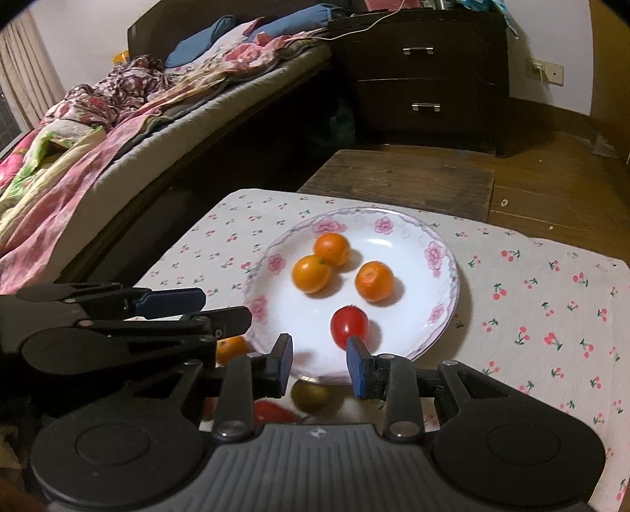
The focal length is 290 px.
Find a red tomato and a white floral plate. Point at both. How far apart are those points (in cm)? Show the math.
Red tomato: pixel (349, 320), depth ≈ 21.4 cm
White floral plate: pixel (408, 322), depth ≈ 22.7 cm
Gap in the image plane ≈ 5.0 cm
Depth gap = 22.7 - 21.4 = 1.3 cm
Distance = √(gap in the image plane² + depth gap²) = √(5.0² + 1.3²) = 5.2 cm
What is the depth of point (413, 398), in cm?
7.0
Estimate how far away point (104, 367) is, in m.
0.08
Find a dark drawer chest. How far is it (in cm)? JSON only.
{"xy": [427, 73], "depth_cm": 70.3}
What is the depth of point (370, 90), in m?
0.84
